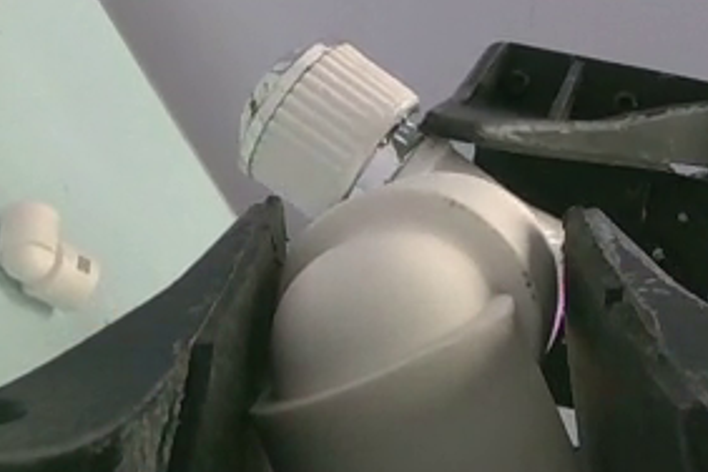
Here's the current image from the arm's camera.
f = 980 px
If one person said the white elbow connector at pixel column 423, row 430 is left of the small white pipe connector at pixel column 41, row 254 and another said the small white pipe connector at pixel column 41, row 254 is left of the white elbow connector at pixel column 423, row 430, which claim would be wrong, the second claim or the first claim?

the first claim

Which way, left or right in the camera's view, would the small white pipe connector at pixel column 41, row 254 move if kicked on the side turned away from the white elbow connector at pixel column 423, row 430?

right

